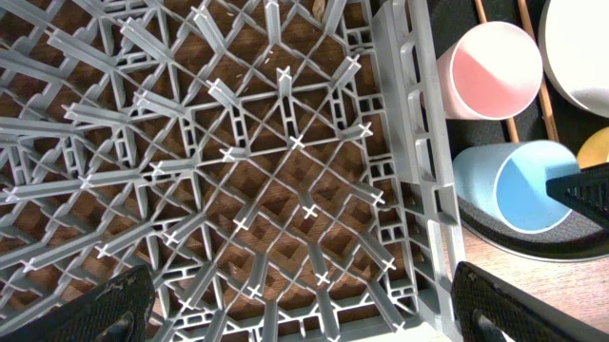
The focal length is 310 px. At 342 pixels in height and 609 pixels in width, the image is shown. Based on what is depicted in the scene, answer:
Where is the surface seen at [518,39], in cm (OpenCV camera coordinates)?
(17.1, -10.6, 24.6)

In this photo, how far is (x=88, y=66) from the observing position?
0.981 feet

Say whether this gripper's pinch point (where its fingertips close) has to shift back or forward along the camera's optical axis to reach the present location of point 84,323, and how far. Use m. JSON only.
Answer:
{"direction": "back", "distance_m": 0.029}

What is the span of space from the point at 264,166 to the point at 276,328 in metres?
0.158

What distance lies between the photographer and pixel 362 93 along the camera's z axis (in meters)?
0.317

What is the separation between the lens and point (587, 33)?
329 mm

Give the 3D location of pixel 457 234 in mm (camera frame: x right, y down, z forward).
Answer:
(116, 48, 235)

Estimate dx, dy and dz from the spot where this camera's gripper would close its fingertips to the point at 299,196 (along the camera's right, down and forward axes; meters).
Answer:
(-0.005, -0.009, 0.213)

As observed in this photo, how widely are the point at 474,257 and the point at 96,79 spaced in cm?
43.8

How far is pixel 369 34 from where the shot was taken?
0.310 metres

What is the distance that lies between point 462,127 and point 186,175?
29.2 cm

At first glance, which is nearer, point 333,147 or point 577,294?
point 333,147

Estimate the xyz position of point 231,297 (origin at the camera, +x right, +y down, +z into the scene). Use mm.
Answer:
(-77, 132, 321)

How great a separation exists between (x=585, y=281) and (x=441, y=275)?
0.220 meters

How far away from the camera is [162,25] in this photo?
29.5 centimetres

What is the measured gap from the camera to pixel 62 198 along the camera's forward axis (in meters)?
0.304

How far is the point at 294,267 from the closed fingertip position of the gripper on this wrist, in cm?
24.0

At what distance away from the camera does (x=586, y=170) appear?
24.9 cm

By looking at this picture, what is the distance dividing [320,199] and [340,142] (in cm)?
6.3

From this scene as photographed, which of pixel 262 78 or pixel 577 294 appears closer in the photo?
pixel 262 78

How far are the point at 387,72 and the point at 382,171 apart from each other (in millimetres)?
97

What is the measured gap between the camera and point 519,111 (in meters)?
0.245

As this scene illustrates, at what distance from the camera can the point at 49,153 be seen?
0.970 feet

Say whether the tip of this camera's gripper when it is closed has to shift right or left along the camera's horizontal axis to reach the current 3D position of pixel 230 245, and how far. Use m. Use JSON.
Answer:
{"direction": "left", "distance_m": 0.076}
